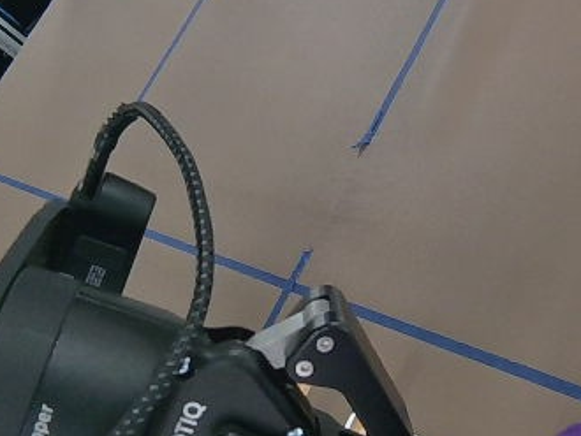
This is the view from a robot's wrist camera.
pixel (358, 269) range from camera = 73 centimetres
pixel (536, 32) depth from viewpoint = 75 centimetres
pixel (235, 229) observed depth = 86 centimetres
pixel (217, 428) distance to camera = 24 centimetres
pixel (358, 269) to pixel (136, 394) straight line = 51 centimetres
